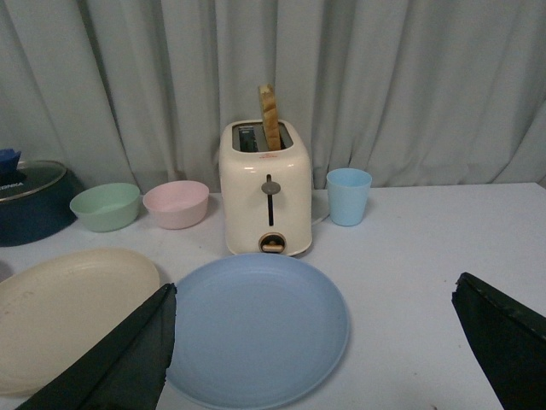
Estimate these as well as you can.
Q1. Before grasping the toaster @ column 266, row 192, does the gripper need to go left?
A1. Yep.

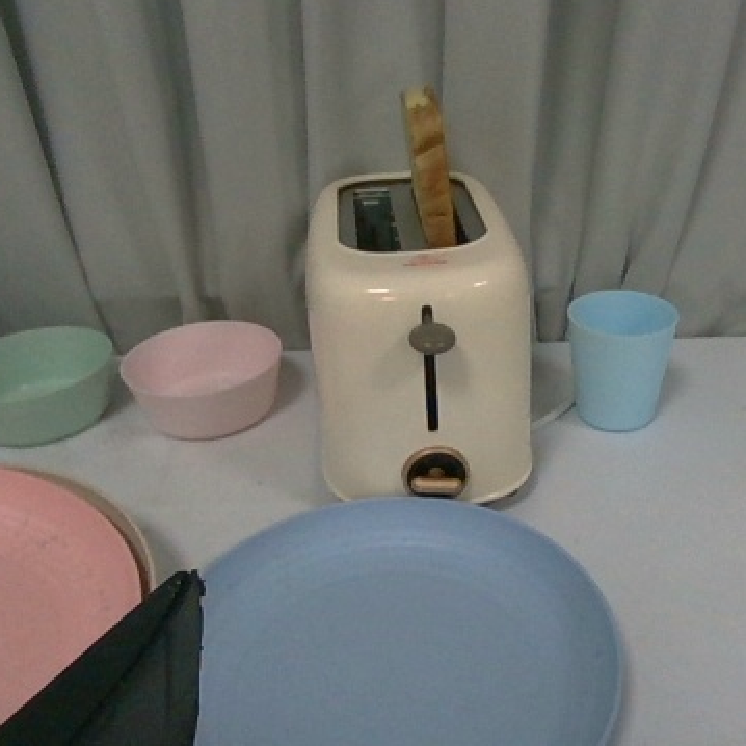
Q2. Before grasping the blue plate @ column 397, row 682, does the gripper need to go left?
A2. Yep.

